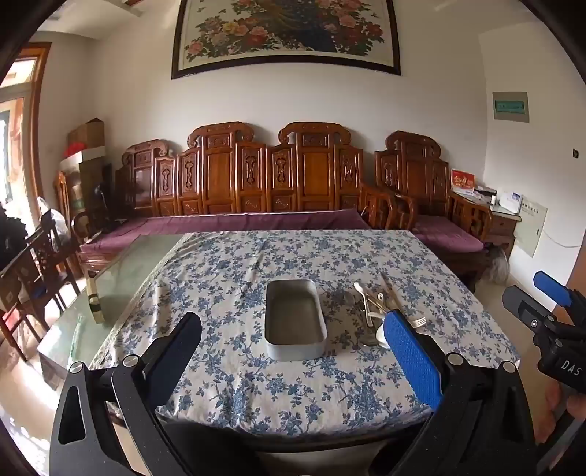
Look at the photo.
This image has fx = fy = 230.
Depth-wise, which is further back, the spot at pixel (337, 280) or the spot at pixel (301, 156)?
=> I think the spot at pixel (301, 156).
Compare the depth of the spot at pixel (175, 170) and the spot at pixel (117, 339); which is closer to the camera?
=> Pretty sure it's the spot at pixel (117, 339).
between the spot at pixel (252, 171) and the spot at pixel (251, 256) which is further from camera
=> the spot at pixel (252, 171)
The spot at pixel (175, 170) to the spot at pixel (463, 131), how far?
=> It comes to 2.48 m.
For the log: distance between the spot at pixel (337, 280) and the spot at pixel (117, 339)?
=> My estimate is 0.64 m.
